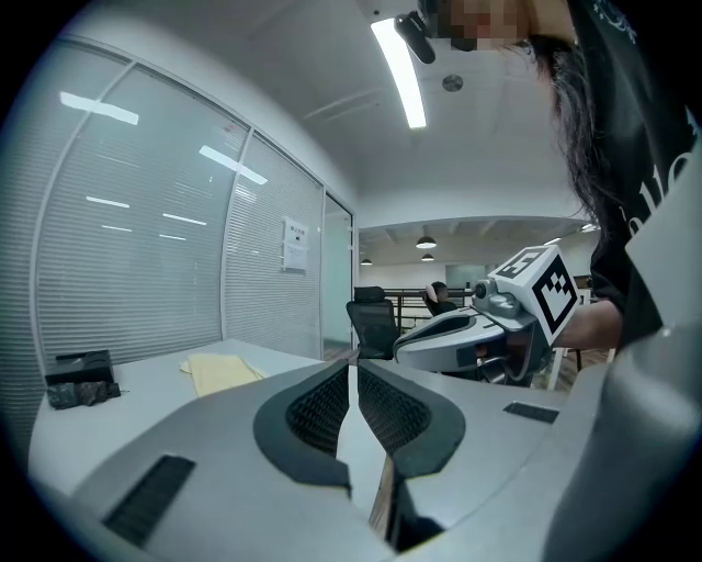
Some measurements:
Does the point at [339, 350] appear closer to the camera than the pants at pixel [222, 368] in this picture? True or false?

false

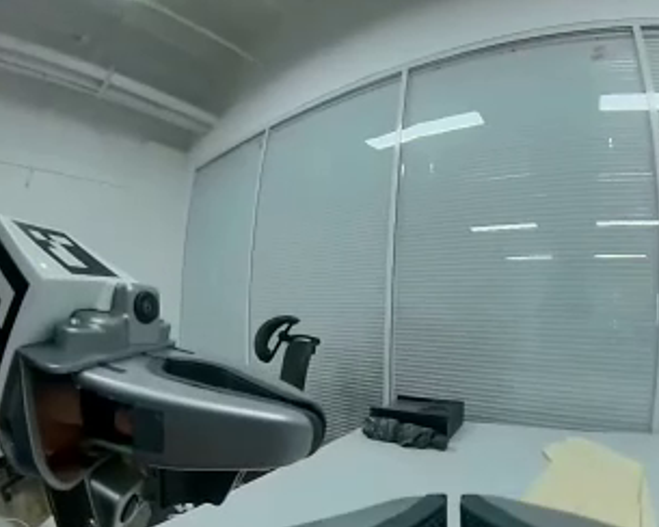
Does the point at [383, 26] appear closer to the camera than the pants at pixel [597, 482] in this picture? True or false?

false

